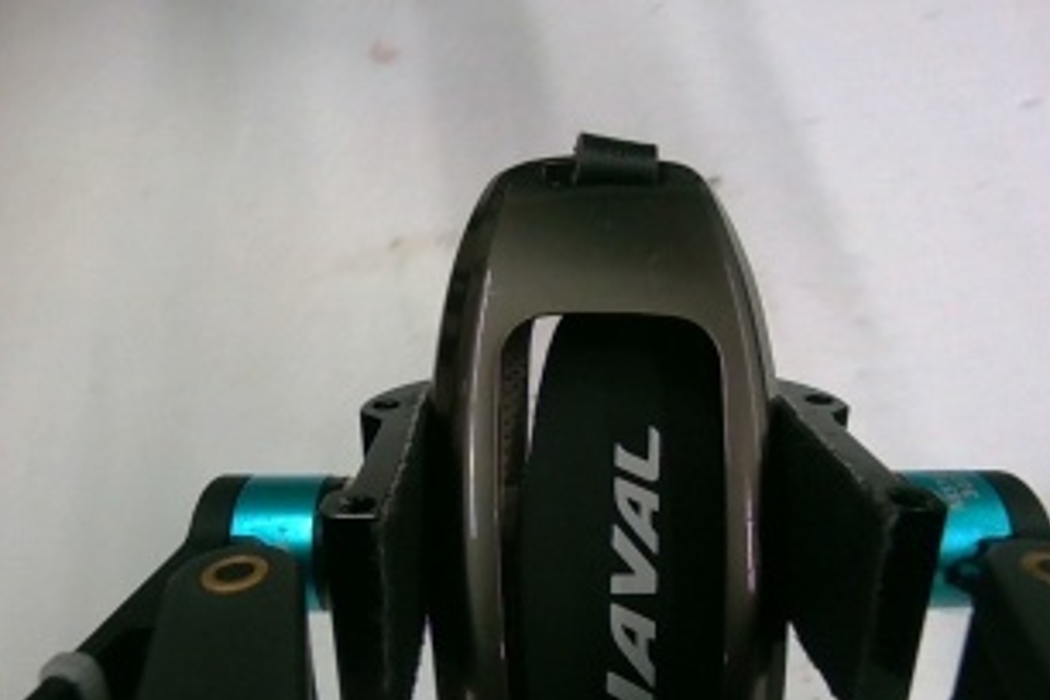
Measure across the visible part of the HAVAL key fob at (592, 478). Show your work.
Physical size: about 3.3 cm
Edges: (430, 478), (760, 478)
Apparent size = 760 - 430 = 330 px
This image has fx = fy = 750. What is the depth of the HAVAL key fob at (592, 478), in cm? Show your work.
Depth = focal length * physical size / apparent size = 750 * 3.3 / 330 = 7.5 cm
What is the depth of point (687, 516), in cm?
7.4
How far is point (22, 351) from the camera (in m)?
0.224
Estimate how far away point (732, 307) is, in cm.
7.8
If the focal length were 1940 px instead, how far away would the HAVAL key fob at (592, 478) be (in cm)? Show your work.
Depth = focal length * physical size / apparent size = 1940 * 3.3 / 330 = 19.4 cm
